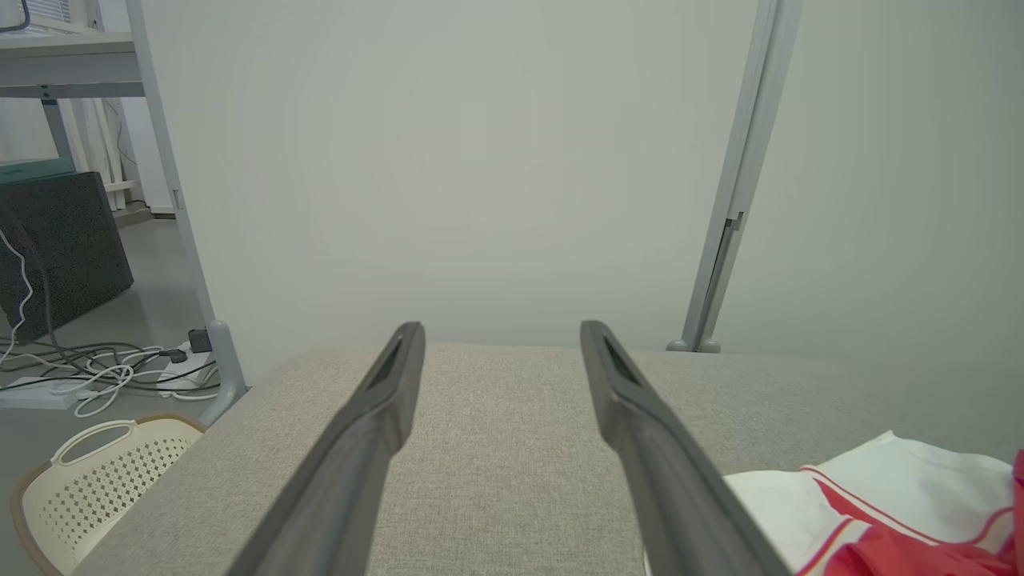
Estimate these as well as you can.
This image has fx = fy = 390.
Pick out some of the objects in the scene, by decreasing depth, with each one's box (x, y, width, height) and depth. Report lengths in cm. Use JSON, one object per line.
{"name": "black power adapter", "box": [188, 328, 24, 25], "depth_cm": 109.2}
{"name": "white power strip", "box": [158, 342, 55, 56], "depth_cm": 106.2}

